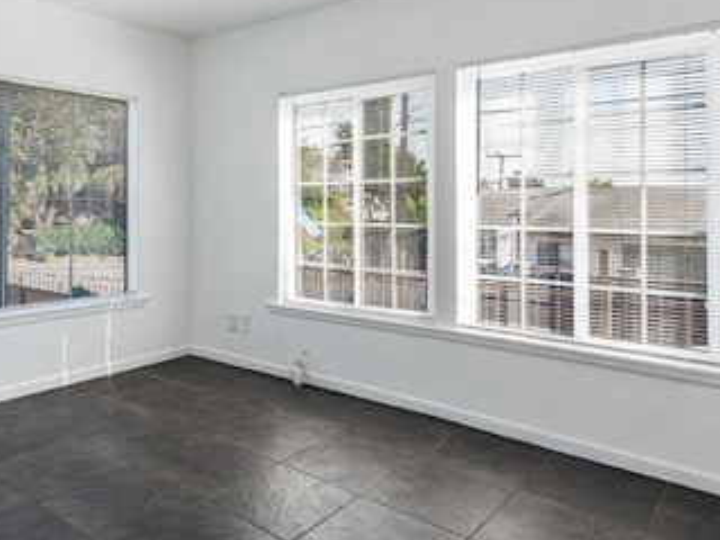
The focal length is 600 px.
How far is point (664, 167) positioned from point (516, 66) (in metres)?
0.94

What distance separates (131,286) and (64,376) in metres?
0.82

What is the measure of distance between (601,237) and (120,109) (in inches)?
137

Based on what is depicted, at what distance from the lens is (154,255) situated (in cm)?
468

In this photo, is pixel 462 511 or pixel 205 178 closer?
pixel 462 511

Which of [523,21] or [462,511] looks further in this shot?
[523,21]

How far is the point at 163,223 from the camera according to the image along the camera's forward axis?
15.5ft

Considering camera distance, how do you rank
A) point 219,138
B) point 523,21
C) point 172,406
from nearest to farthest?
point 523,21 → point 172,406 → point 219,138

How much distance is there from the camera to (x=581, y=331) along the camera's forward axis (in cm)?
336

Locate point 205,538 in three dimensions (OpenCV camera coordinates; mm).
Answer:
(-618, 1031, 2421)

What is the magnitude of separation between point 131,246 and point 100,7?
1798mm

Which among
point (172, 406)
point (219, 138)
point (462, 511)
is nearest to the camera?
point (462, 511)

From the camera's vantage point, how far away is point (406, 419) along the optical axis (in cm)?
380

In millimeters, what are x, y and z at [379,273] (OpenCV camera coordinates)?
(102, 1, 4075)

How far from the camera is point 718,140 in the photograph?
9.53 feet

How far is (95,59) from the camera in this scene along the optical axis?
405 cm

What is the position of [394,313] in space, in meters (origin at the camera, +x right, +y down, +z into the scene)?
(0.20, 0.26, 4.00)

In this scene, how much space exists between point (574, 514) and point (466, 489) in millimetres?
446

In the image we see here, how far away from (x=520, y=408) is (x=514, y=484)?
571mm

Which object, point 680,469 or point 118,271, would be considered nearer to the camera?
point 680,469

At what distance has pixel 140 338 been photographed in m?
4.64

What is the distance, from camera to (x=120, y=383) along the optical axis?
14.0 feet

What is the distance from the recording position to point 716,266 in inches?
117
